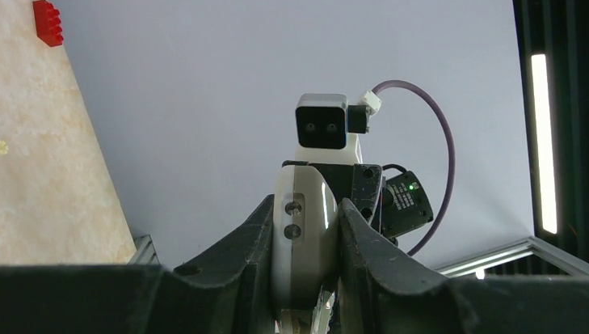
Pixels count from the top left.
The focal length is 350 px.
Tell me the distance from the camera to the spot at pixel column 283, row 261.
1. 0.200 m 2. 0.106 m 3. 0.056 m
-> 2
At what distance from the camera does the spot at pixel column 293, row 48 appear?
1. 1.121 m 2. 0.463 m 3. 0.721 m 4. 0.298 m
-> 3
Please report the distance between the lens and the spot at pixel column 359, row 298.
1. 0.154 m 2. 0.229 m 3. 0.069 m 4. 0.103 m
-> 3
